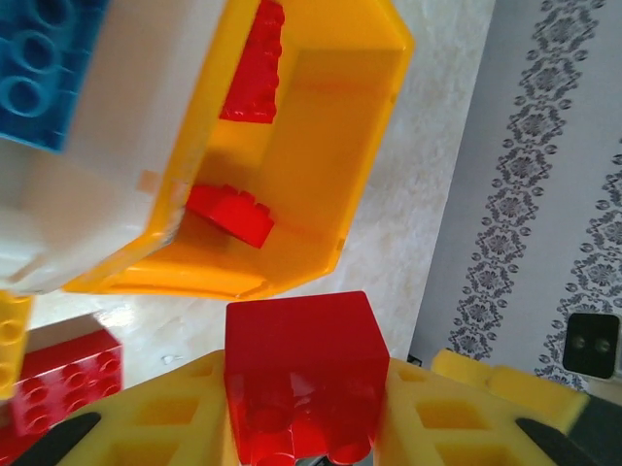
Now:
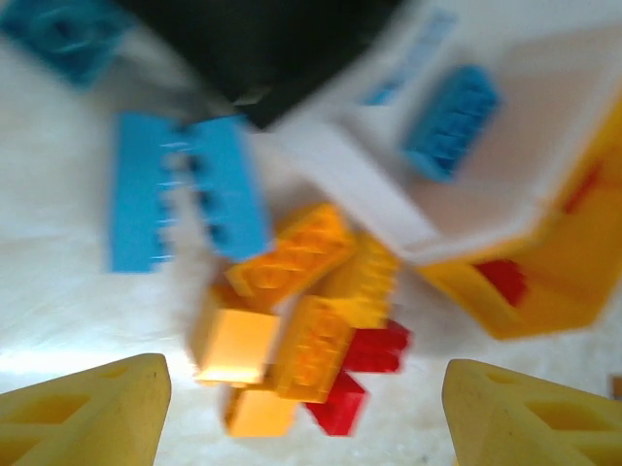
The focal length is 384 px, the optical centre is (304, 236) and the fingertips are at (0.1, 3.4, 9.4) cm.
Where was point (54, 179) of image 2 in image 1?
out of view
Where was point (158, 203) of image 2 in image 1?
out of view
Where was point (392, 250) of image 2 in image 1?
out of view
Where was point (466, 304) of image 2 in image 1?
[177, 290]
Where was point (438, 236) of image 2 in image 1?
[46, 250]
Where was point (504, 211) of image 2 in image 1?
[110, 203]
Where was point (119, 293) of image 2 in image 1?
out of view
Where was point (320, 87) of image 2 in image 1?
out of view
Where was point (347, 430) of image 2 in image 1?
out of view
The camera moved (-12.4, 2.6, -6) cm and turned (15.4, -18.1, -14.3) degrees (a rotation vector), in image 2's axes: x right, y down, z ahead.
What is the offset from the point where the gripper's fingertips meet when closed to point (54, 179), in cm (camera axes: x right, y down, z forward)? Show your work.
In image 1: out of view, so can't triangulate
Estimated depth ≈ 16.2 cm
Right of the camera ≈ -10.7 cm
Down from the camera ≈ -2.4 cm
From the fingertips = (right, down, depth) - fingertips = (-10.7, -2.4, 16.2) - (0.1, 3.4, 9.4) = (-10.8, -5.8, 6.8) cm
If I closed now, would that point be between the fingertips? no
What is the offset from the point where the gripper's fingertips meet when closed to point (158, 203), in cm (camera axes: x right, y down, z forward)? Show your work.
In image 1: out of view, so can't triangulate
Estimated depth ≈ 15.4 cm
Right of the camera = (x - centre x) * depth / focal length = (158 - 304) * 15.4 / 384 = -5.9 cm
Down from the camera = (y - centre y) * depth / focal length = (203 - 236) * 15.4 / 384 = -1.3 cm
From the fingertips = (right, down, depth) - fingertips = (-5.9, -1.3, 15.4) - (0.1, 3.4, 9.4) = (-6.0, -4.7, 6.0) cm
If I closed now, would that point be between the fingertips? no
